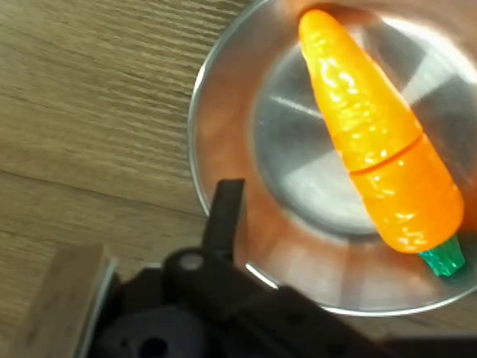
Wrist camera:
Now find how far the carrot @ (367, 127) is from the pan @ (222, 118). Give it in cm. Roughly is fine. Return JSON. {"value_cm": 6}
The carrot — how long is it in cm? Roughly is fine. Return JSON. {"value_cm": 11}
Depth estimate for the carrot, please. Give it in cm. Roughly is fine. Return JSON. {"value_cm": 21}
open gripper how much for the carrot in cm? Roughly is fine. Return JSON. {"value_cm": 3}
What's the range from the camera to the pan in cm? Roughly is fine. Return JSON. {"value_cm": 23}
